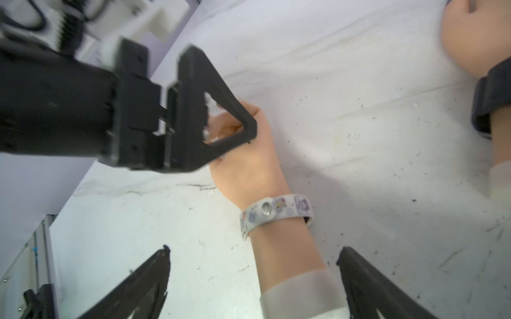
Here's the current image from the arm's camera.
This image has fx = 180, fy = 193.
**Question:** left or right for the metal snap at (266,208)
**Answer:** Right.

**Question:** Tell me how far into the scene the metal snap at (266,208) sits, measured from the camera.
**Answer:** 14 cm.

